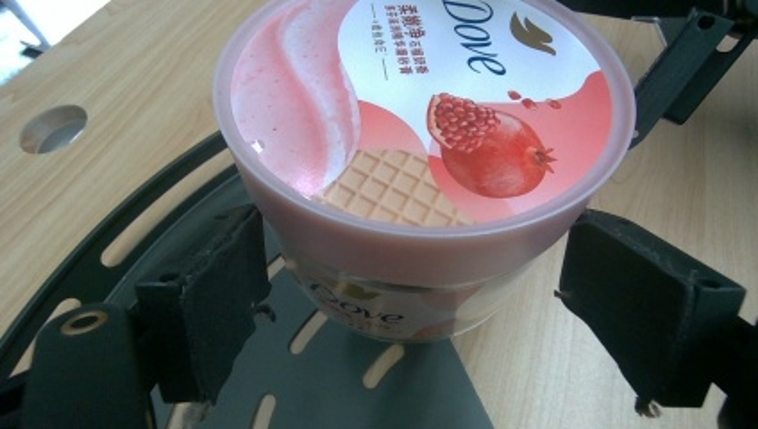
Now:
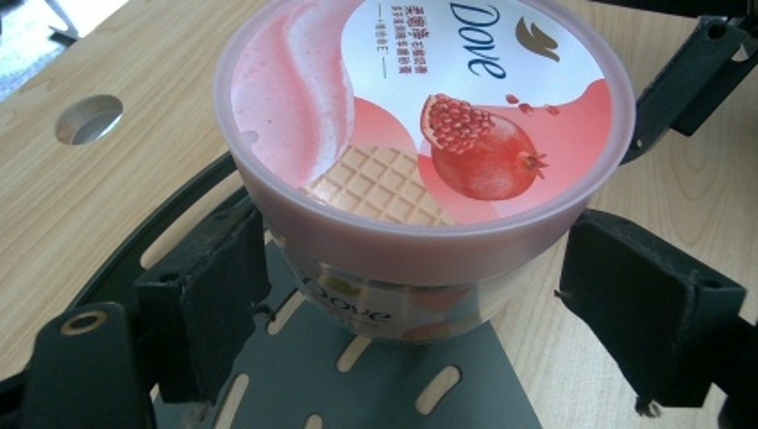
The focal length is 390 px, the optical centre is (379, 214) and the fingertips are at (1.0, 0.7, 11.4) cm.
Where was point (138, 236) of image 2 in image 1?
[95, 236]
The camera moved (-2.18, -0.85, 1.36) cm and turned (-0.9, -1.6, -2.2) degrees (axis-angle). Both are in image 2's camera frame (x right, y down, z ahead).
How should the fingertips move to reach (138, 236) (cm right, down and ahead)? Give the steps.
Same point in image 1: (95, 236)
Lens distortion: small
With the camera's turn undone = (95, 236) rotated by (0.9, 1.6, 2.2) degrees = (111, 219)
Shift in x = 111 - 138 = -27 px
Pixels from centre = 111 - 379 = -268 px
Depth = (focal length * move right - pixels from centre * move ahead) / shift = (390 * (-2.18) - (-268) * 1.36) / (-27) = (-850.2 - (-364.48)) / (-27) = -485.72 / (-27) = 18.0 cm
Right of the camera = (x - centre x) * depth / focal length = (138 - 379) * 18.0 / 390 = -11.1 cm
Down from the camera = (y - centre y) * depth / focal length = (236 - 214) * 18.0 / 390 = 1.0 cm
Offset = (right, down, depth) - fingertips = (-11.1, 1.0, 18.0) - (1.0, 0.7, 11.4) = (-12.1, 0.3, 6.6) cm
Between the fingers? no
